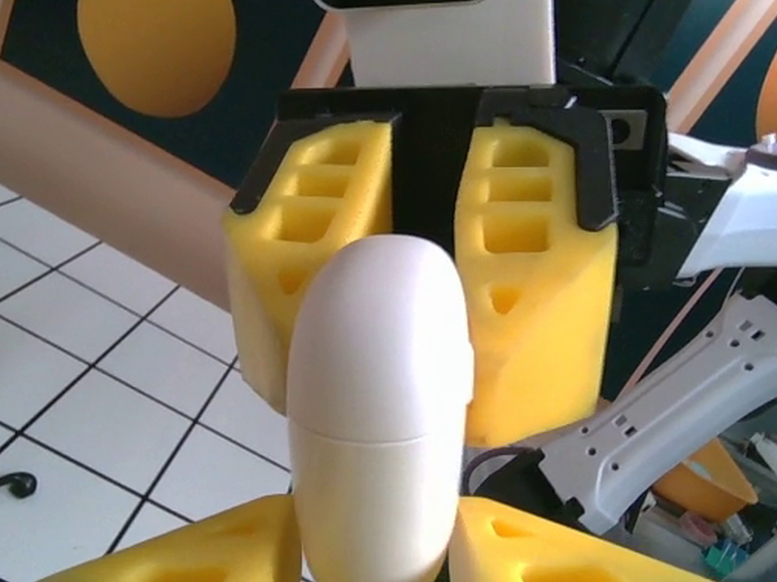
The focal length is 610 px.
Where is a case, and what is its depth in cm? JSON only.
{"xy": [379, 395], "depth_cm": 6.8}
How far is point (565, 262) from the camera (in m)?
0.091
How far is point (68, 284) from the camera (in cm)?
59.8
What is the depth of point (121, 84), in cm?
68.6
